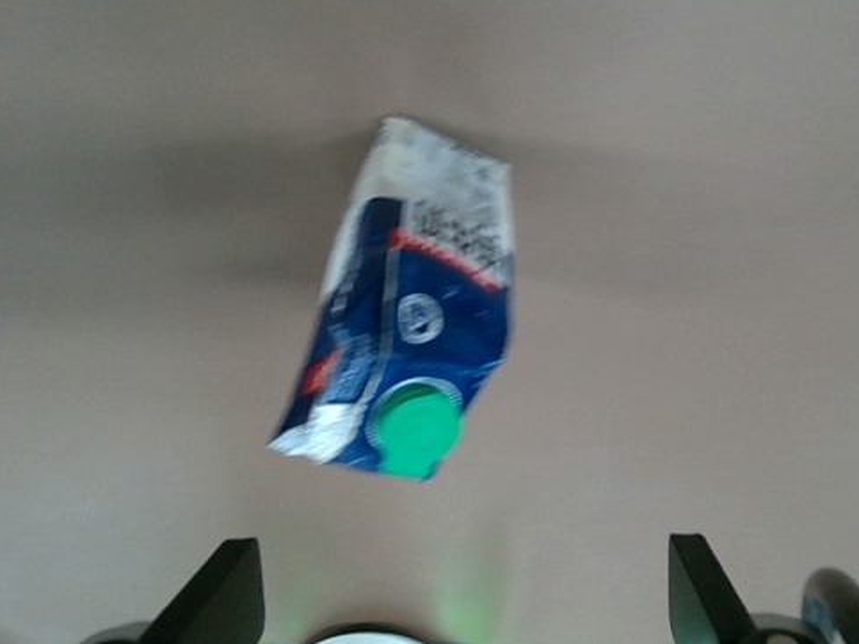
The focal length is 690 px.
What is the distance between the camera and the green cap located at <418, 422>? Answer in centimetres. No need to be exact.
25

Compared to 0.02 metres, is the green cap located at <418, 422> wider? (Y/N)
Y

